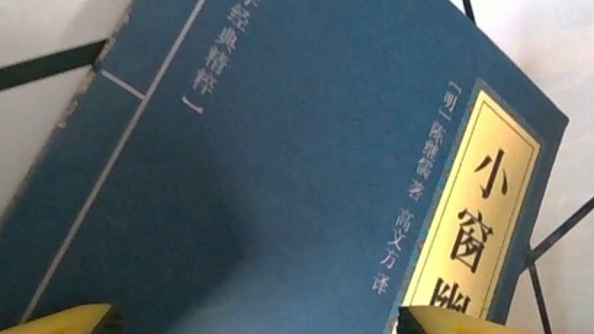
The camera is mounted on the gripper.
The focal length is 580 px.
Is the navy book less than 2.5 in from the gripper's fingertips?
Yes.
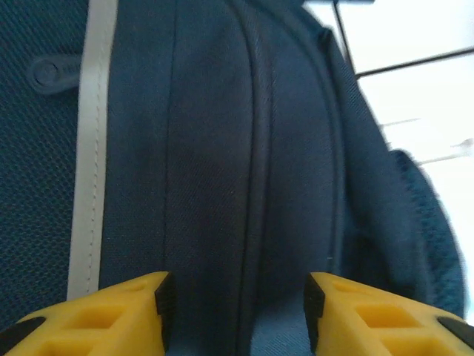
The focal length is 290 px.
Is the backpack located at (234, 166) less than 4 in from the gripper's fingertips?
Yes.
